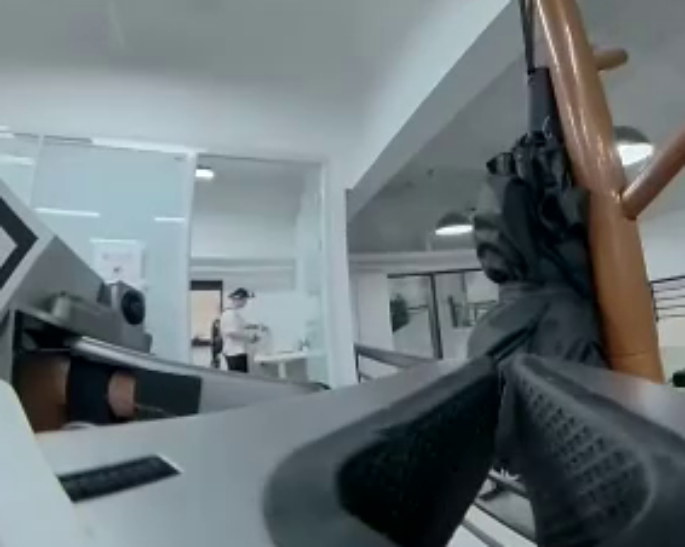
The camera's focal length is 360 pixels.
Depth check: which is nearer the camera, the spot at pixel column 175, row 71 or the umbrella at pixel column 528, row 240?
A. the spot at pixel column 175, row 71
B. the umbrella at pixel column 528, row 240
B
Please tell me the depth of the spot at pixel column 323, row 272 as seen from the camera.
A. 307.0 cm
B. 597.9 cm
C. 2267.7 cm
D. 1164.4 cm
A
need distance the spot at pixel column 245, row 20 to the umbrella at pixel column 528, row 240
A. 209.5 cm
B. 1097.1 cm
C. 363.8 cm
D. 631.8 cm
C
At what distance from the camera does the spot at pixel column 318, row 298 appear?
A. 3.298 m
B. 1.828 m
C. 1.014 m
A
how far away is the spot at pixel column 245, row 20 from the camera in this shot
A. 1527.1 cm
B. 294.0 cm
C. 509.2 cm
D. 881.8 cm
B
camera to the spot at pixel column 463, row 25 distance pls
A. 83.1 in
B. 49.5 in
B
